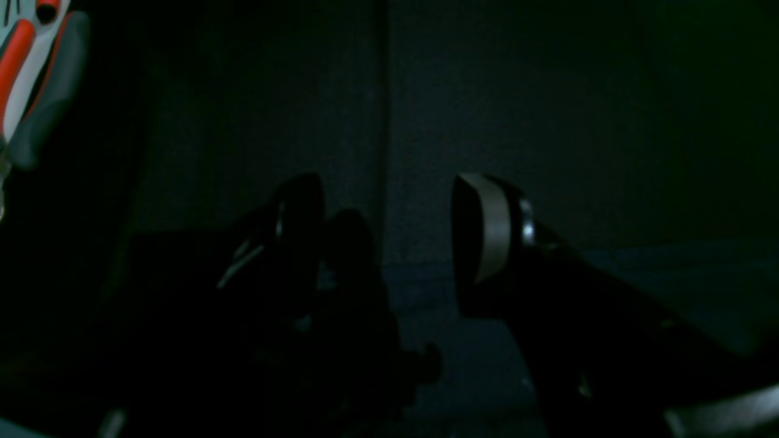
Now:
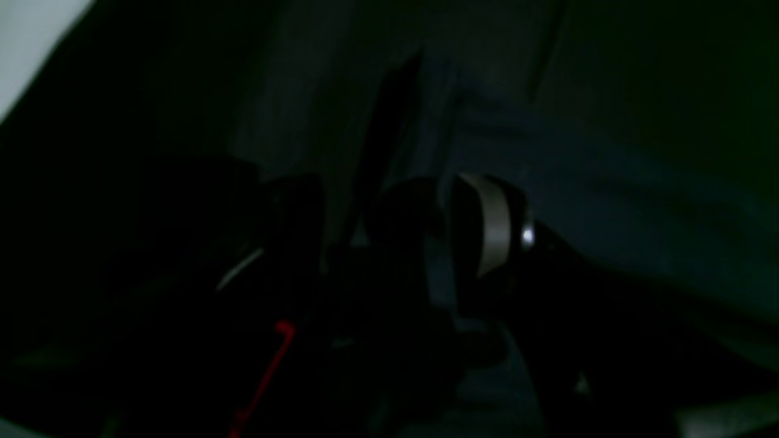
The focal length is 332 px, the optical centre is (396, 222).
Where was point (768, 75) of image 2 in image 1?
[587, 124]
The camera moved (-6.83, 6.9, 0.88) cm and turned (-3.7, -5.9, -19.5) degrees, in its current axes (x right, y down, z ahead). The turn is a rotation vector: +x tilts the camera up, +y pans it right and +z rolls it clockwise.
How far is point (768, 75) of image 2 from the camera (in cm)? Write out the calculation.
Same point in image 1: (587, 124)
Lens distortion: too large to triangulate
Estimated depth ≈ 22.2 cm
